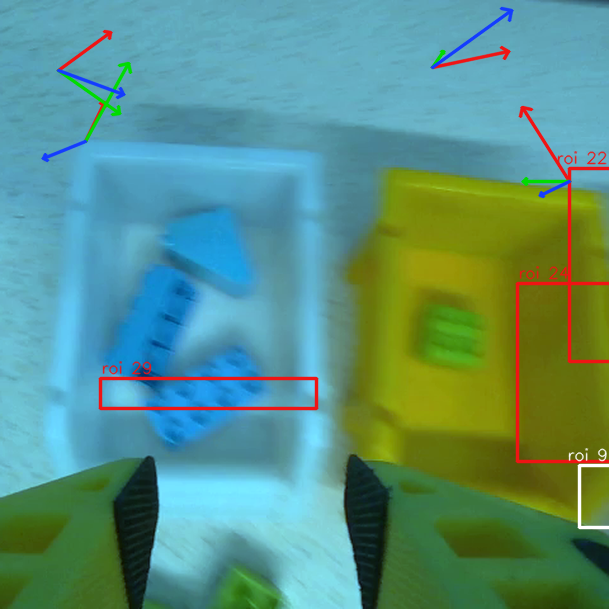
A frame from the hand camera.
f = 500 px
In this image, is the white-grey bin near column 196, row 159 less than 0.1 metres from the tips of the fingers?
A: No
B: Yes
A
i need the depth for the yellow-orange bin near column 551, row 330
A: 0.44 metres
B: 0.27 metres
B
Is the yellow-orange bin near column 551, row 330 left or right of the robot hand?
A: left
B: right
B
